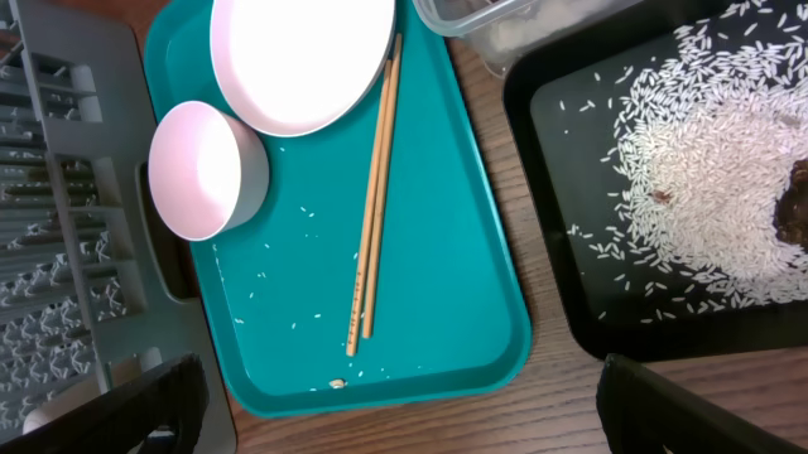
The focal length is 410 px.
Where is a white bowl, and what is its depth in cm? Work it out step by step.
Pixel: (208, 164)
Edge pixels: (177, 106), (232, 226)
Size in pixels = √((232 - 177)² + (226 - 106)²) = 132 px
True size ≈ 12.0 cm
Depth = focal length · true size / size in pixels = 410 · 12.0 / 132 = 37.3 cm
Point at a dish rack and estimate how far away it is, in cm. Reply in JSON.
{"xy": [94, 313], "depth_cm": 34.7}
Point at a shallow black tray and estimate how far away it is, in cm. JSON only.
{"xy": [755, 328], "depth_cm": 22.5}
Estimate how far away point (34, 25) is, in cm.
36.9
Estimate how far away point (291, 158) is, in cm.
36.3
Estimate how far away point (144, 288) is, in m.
0.386
